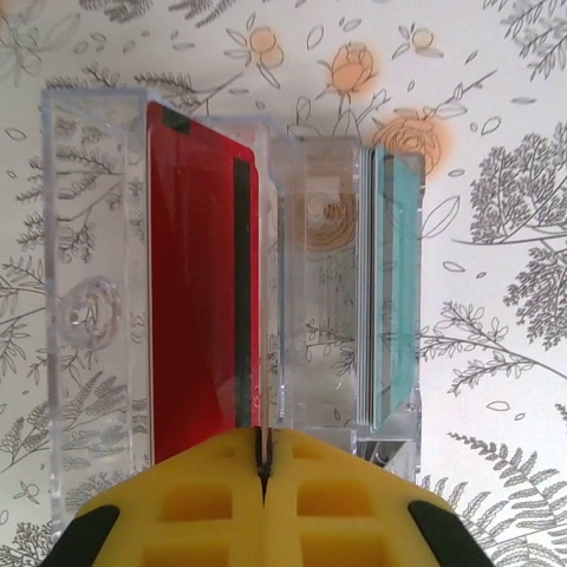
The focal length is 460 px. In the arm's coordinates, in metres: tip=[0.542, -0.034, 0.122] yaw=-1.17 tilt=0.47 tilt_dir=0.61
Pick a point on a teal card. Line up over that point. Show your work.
Teal card: at (401, 284)
Spot straight below the gripper: (286, 367)
Offset right in the image ≈ 0.038 m
Offset up in the image ≈ 0.034 m
Image right, in the arm's axes = (cos(yaw), sin(yaw)) = (cos(-1.17), sin(-1.17)) = (0.390, -0.921)
Image up, in the arm's axes = (-sin(yaw), cos(yaw)) = (0.921, 0.390)
Move = offset right · image right + offset up · image up = 0.038 · (0.390, -0.921) + 0.034 · (0.921, 0.390) = (0.046, -0.022) m
Goal = tip + move = (0.542, -0.034) + (0.046, -0.022) = (0.588, -0.056) m
Distance to move = √(0.046² + (-0.022)²) = 0.051 m
Already lined up (within 0.02 m)? 0.051 ≥ 0.02, so no
